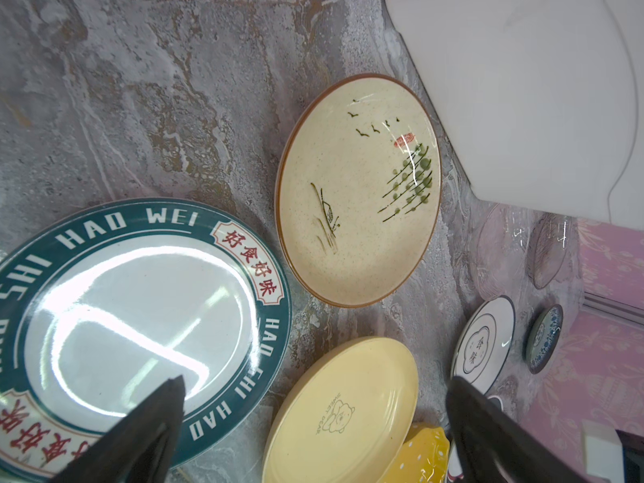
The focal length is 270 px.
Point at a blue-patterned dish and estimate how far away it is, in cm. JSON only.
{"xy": [550, 336], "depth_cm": 62.6}
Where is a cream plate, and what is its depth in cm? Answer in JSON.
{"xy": [340, 426], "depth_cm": 30.9}
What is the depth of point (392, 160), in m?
0.260
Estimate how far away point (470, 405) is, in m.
0.081
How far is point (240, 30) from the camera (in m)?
0.179
